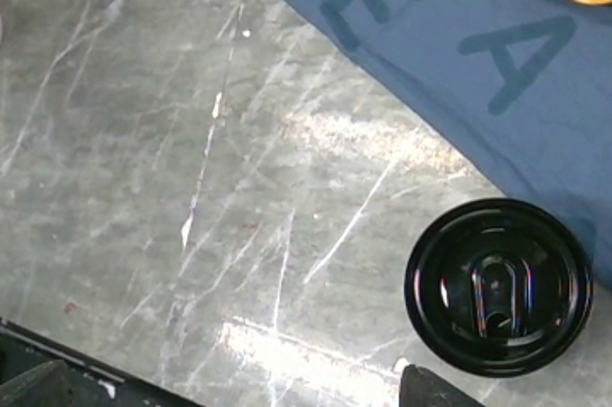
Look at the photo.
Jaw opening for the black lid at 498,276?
8.9 cm
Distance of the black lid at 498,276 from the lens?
34.9 cm
